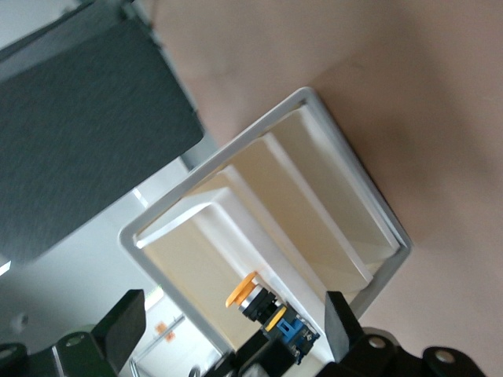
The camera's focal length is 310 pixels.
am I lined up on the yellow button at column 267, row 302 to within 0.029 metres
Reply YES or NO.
NO
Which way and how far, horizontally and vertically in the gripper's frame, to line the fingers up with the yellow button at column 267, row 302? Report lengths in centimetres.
right 2.2 and down 4.1
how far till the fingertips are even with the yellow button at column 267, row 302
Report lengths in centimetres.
9.2
